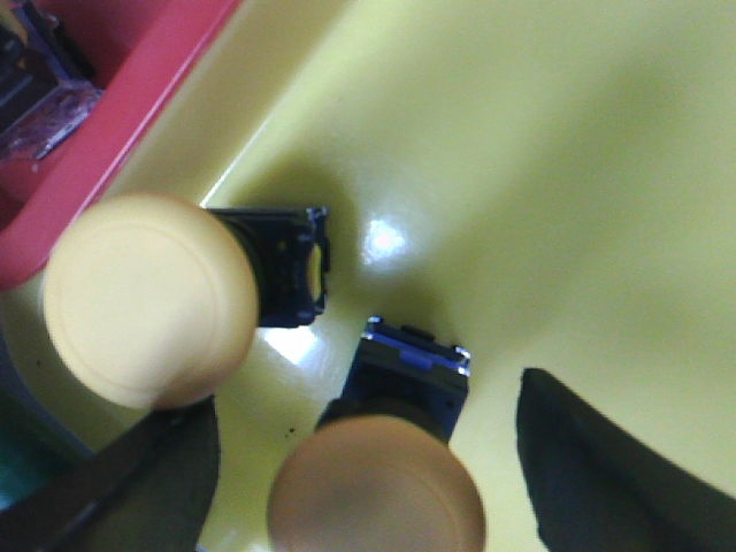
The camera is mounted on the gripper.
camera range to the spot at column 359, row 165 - 17 cm
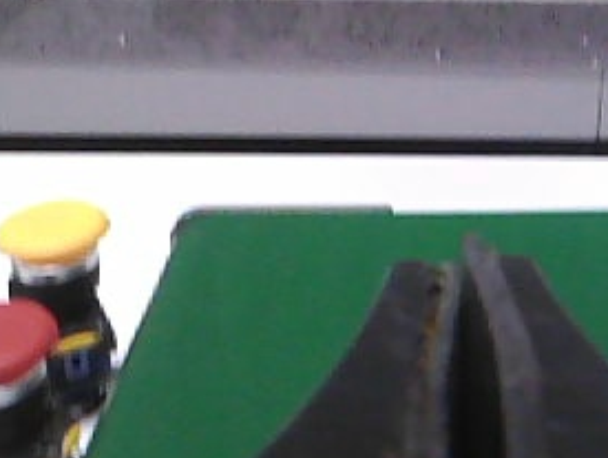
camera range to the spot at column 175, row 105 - 60 cm
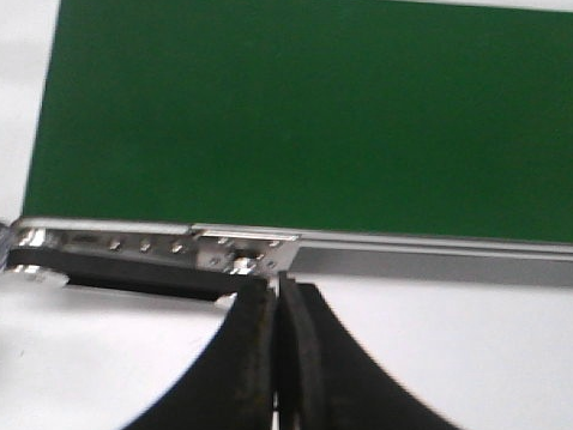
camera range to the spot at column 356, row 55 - 32 cm
